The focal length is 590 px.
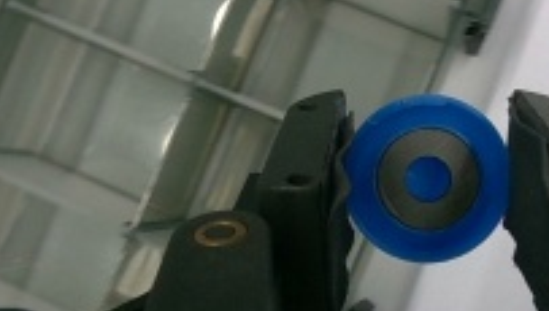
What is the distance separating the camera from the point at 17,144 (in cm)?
23.4

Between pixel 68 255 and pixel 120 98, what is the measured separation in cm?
6.0

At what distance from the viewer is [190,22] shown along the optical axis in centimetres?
22.5

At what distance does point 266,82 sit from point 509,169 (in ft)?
0.434

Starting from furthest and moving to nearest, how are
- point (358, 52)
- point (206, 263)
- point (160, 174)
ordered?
point (358, 52) > point (160, 174) > point (206, 263)

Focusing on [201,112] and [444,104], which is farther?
[201,112]

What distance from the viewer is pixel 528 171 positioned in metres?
0.088

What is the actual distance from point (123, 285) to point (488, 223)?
13.3cm

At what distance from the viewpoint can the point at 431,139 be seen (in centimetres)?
9.0

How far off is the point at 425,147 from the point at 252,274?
1.47 inches

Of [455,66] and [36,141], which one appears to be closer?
[455,66]

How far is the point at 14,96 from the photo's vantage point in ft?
0.759

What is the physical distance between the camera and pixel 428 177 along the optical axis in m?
0.091

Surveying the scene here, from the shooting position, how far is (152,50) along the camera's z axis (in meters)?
0.228

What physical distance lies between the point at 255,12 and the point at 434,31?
60 millimetres

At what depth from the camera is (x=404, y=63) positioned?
20.4 cm

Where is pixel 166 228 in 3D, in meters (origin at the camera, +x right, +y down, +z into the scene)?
(-0.033, 0.023, 0.195)

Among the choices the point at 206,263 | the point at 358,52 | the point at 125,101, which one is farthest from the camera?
the point at 125,101

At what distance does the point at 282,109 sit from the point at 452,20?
0.072m

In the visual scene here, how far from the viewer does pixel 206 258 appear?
0.071 m

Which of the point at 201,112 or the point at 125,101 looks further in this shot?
the point at 125,101

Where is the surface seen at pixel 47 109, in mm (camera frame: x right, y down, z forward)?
(-81, -17, 236)

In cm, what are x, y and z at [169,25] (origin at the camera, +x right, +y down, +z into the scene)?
(-3.7, -4.8, 22.7)
